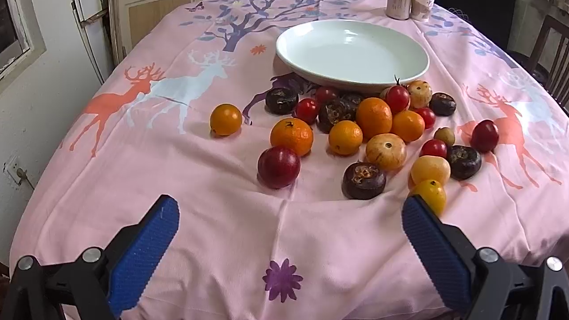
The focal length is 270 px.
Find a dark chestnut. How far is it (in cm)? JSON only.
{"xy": [443, 104], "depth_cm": 33.4}
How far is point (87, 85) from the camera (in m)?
1.211
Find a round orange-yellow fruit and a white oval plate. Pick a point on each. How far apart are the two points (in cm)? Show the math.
Round orange-yellow fruit: pixel (346, 135), depth ≈ 28.0 cm
White oval plate: pixel (351, 54), depth ≈ 46.5 cm
Offset in the image plane ≈ 14.2 cm
Depth offset = 46.5 − 28.0 = 18.5 cm
Straight-line distance = √(offset in the image plane² + depth offset²) = √(14.2² + 18.5²) = 23.3 cm
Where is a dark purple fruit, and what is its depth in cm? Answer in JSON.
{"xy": [364, 181], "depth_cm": 24.1}
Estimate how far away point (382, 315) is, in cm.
15.8
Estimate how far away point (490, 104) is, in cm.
35.8
